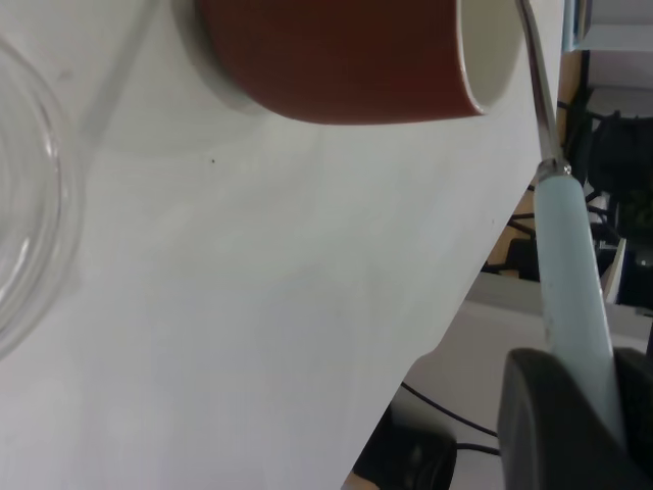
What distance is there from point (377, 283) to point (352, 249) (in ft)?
0.15

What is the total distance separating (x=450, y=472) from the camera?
2.20 metres

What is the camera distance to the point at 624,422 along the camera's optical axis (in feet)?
0.33

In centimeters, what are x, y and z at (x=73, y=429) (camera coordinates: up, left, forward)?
(-5.4, 7.9, 19.3)

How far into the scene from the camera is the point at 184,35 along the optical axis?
200 mm

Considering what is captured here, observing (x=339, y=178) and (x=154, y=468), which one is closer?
(x=154, y=468)

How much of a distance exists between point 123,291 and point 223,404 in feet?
0.27

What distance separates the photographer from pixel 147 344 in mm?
213

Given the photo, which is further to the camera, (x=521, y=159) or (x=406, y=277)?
(x=521, y=159)

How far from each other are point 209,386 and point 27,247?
0.10m

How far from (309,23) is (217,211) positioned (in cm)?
8.2

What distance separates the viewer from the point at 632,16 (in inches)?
52.44

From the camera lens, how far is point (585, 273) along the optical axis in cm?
11.7

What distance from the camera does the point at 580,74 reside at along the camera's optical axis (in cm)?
456.6

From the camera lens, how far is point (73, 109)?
17.1cm

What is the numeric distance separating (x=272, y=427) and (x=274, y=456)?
0.02 m

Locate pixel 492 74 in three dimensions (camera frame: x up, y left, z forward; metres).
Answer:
(0.058, -0.052, 0.206)

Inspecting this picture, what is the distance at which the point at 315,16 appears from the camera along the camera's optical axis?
6.93 inches

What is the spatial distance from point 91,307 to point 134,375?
0.03 metres

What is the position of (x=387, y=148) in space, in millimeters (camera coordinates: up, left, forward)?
(59, -30, 351)

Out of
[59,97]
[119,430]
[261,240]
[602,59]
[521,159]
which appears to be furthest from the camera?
[602,59]

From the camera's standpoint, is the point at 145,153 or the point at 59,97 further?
the point at 145,153

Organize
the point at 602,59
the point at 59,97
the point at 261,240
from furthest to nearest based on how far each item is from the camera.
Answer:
the point at 602,59, the point at 261,240, the point at 59,97
